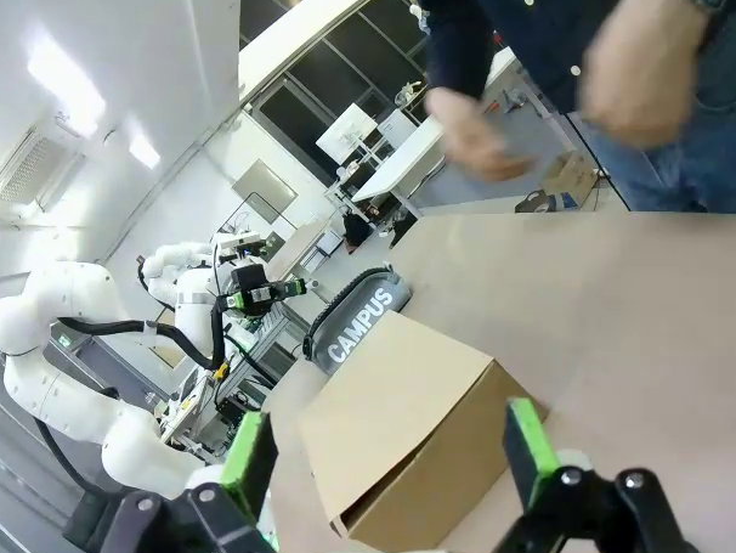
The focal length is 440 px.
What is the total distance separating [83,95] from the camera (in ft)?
7.452

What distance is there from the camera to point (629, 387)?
298mm

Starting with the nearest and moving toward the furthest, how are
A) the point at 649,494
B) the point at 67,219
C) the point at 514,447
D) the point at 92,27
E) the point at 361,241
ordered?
the point at 649,494, the point at 514,447, the point at 92,27, the point at 67,219, the point at 361,241

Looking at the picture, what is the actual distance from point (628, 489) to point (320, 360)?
0.675 meters

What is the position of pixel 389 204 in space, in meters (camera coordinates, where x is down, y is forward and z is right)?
(-0.798, 4.836, 0.236)

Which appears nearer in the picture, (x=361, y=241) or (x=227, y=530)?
(x=227, y=530)

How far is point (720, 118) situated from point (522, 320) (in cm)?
32.9

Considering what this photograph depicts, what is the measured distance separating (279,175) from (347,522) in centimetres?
599.9

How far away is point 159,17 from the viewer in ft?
7.642

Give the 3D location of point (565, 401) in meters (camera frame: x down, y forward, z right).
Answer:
(0.107, 0.343, 0.171)

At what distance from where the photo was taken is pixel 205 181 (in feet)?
18.745

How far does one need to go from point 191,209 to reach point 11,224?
10.804 ft

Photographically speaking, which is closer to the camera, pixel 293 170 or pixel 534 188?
pixel 534 188

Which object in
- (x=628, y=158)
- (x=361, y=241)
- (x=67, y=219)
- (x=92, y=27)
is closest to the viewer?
(x=628, y=158)

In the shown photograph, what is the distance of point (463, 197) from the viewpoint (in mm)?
3796

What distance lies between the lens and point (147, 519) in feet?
0.264

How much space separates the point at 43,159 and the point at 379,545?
3.154 metres

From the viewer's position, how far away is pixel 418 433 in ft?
1.061

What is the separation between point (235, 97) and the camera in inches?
206.43

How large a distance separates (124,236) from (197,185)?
4.199 ft

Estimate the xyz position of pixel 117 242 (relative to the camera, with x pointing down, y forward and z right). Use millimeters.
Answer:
(-496, 5448, -3512)

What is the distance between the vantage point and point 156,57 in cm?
274.2
